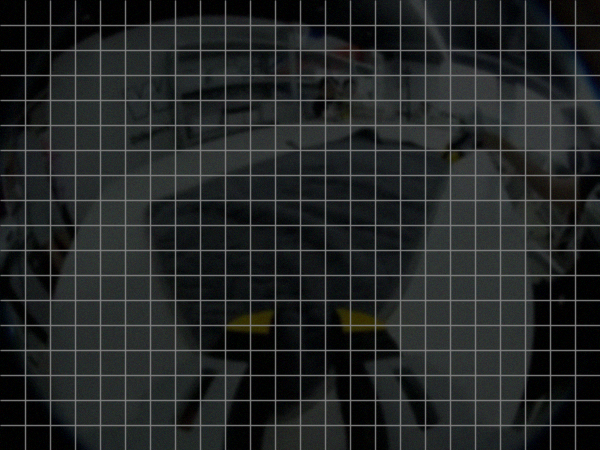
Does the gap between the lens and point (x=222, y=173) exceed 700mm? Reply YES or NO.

NO.

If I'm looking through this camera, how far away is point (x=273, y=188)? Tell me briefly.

Looks like 282mm.

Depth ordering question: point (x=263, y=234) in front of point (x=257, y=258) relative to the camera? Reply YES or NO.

NO.

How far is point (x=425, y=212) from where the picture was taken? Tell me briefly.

About 219mm.

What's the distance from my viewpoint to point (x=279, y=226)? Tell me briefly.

204mm, roughly.

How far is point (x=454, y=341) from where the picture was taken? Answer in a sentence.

It's 89mm away.

